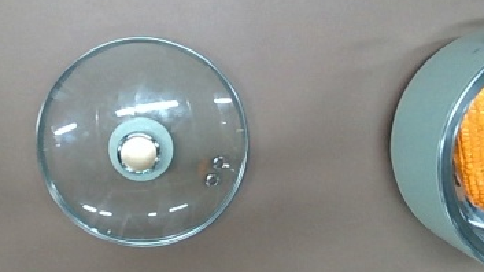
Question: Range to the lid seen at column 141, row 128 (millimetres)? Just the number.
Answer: 578

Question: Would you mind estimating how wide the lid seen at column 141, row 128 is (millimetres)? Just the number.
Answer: 239

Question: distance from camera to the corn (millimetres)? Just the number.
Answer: 510

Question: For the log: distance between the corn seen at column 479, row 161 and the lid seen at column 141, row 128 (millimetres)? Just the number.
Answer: 338

